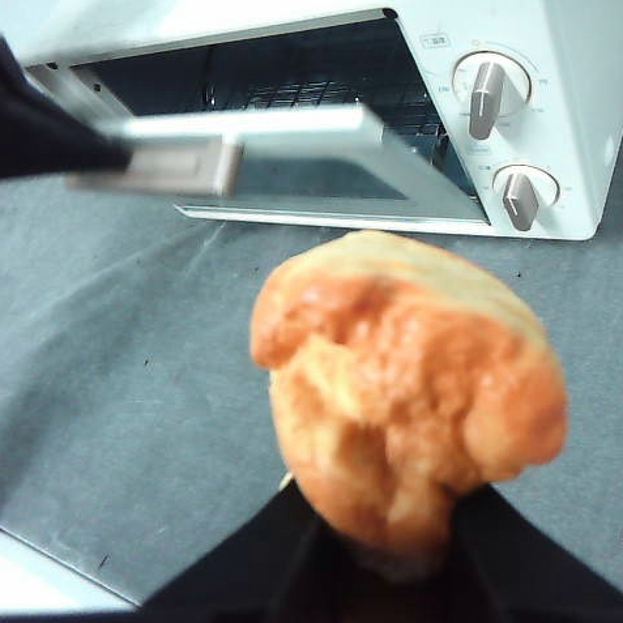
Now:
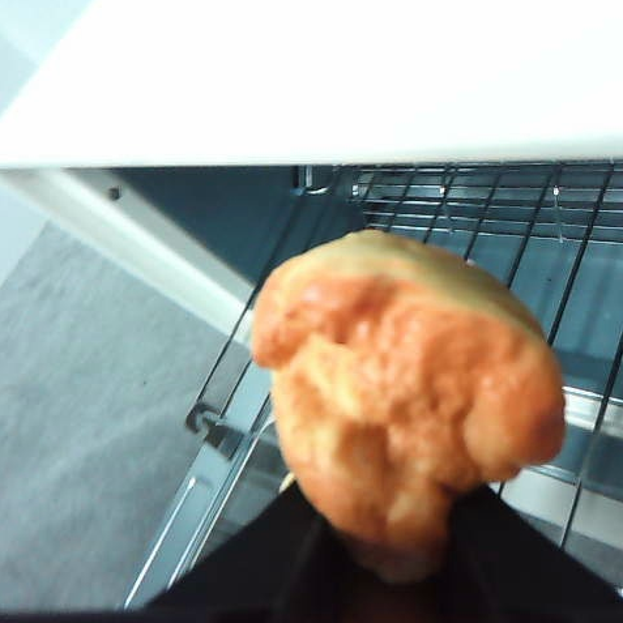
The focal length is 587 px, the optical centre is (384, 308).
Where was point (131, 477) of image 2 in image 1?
[91, 313]
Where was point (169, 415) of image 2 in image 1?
[116, 272]
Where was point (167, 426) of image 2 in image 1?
[116, 278]
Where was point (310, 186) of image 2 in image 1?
[212, 101]
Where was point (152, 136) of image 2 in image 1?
[132, 38]
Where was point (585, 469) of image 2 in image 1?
hidden
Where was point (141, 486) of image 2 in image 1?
[100, 316]
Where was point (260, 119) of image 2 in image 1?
[184, 26]
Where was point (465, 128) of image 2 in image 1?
[255, 22]
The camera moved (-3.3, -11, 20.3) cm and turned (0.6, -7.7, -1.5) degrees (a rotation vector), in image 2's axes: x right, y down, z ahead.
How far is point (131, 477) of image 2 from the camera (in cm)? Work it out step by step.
Same point in image 1: (91, 313)
Lens distortion: small
With the camera's turn undone = (91, 313) rotated by (-0.6, 7.7, 1.5) degrees = (184, 312)
Disparity in y = 312 - 477 = -165 px
Pixels from centre = 312 - 308 = 4 px
Depth = (focal length * move down - pixels from centre * move ahead) / disparity = (587 * (-11) - 4 * 20.3) / (-165) = (-6457 - 81.2) / (-165) = -6538.2 / (-165) = 39.6 cm
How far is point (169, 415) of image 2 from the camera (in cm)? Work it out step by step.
Same point in image 1: (116, 272)
Lens distortion: small
With the camera's turn undone = (116, 272) rotated by (-0.6, 7.7, 1.5) degrees = (207, 274)
Disparity in y = 274 - 415 = -141 px
Pixels from centre = 274 - 308 = -34 px
Depth = (focal length * move down - pixels from centre * move ahead) / disparity = (587 * (-11) - (-34) * 20.3) / (-141) = (-6457 - (-690.2)) / (-141) = -5766.8 / (-141) = 40.9 cm
